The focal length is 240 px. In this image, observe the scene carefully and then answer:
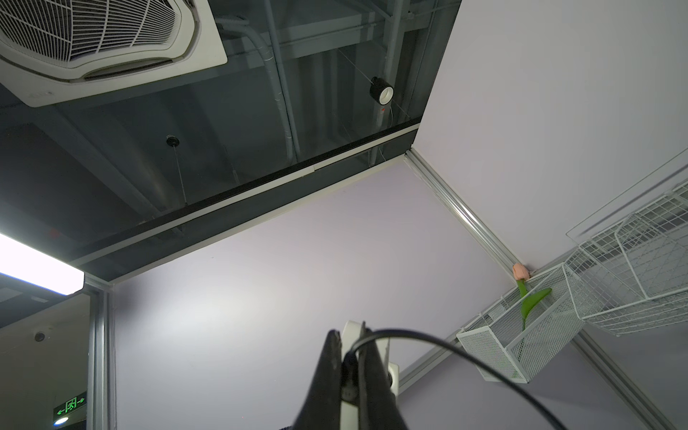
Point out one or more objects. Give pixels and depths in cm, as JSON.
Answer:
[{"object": "black plug", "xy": [348, 375], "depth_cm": 8.1}]

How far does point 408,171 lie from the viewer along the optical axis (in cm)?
92.5

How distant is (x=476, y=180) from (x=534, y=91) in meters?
0.269

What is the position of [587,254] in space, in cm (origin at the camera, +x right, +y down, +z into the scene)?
(51.4, 9.7, 51.8)

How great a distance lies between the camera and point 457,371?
1.873ft

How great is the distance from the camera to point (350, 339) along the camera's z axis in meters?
0.090

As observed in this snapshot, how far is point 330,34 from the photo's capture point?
202.8cm

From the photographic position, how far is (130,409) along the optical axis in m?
0.519

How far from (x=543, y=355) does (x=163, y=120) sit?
2.765 meters

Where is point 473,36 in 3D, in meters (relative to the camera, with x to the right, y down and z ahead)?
(0.310, -0.393, 0.594)

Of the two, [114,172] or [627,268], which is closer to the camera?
[627,268]

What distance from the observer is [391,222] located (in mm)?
794

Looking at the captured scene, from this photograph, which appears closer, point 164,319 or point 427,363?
point 427,363

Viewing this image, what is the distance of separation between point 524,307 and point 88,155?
271.5 cm

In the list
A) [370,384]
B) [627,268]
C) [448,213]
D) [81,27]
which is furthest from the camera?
[81,27]

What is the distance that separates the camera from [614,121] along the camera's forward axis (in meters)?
0.421

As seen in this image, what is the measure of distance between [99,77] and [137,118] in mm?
892

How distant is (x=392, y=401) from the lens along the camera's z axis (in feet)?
0.206
